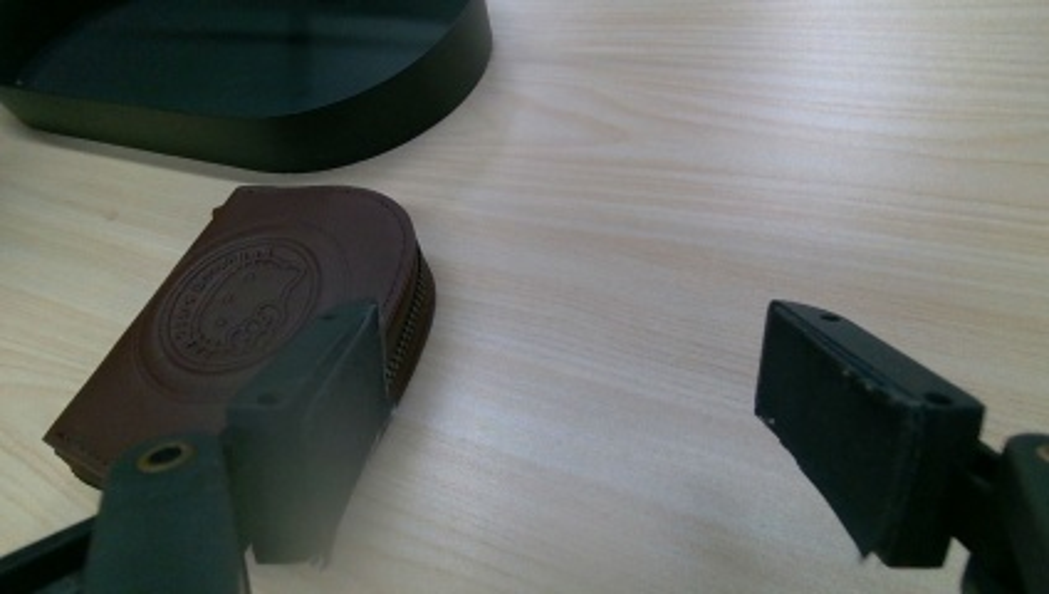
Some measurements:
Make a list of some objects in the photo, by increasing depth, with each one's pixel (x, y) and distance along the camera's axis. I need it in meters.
- brown leather wallet: [268, 261], 0.165 m
- dark green tray: [263, 85], 0.265 m

